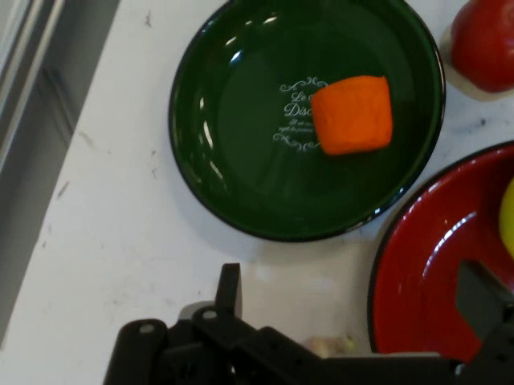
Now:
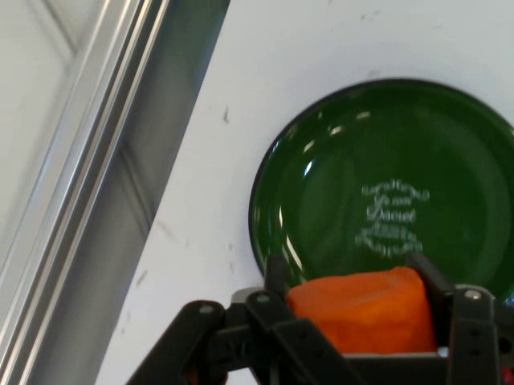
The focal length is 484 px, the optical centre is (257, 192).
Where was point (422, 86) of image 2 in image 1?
out of view
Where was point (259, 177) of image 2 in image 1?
[177, 76]
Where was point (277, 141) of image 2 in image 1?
[195, 39]
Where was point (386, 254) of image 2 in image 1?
[301, 149]
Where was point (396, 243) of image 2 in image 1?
[311, 137]
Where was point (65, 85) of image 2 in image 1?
out of view
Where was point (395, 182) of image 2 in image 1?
[311, 80]
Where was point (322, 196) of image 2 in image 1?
[242, 96]
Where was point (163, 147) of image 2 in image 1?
hidden
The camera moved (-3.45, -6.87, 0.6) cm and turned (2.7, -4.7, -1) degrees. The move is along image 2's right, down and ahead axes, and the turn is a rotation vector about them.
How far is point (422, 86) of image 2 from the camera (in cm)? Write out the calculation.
Match in image 1: out of view, so can't triangulate
Estimated depth ≈ 40.2 cm
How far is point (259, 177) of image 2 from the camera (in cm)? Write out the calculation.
Match in image 1: (177, 76)
Lens distortion: small
Without the rotation = (177, 76) rotated by (-2.7, 4.7, 1) degrees = (220, 100)
Disparity in y = 100 − 177 = -77 px
Pixels from centre = 100 − 192 = -92 px
Depth = (focal length × move down − pixels from centre × move ahead) / disparity = (484 × (-6.87) − (-92) × 0.6) / (-77) = (-3325.08 − (-55.2)) / (-77) = -3269.88 / (-77) = 42.5 cm
